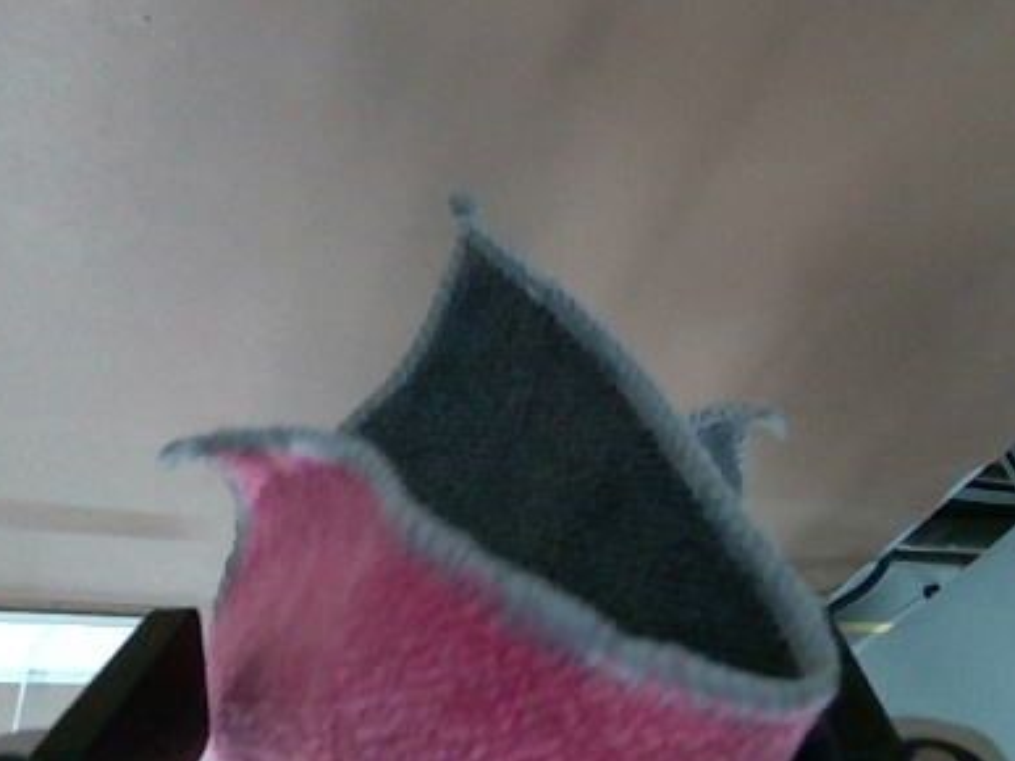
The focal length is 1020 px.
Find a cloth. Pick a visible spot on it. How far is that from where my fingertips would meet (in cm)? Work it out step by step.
Where the fingertips would meet: pixel (492, 620), depth ~ 16.4 cm
Cloth: pixel (515, 641), depth ~ 11.3 cm
Forward = object depth - fingertip depth = 11.3 - 16.4 = -5.1 cm
Right of the fingertips ~ 0.6 cm
Down from the fingertips ~ -1.6 cm
Total distance = sqrt(forward**2 + right**2 + down**2) = sqrt((-5.1)**2 + 0.6**2 + (-1.6)**2) = 5.4 cm
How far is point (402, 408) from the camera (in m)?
0.207
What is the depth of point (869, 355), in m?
0.767
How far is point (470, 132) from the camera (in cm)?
55.3
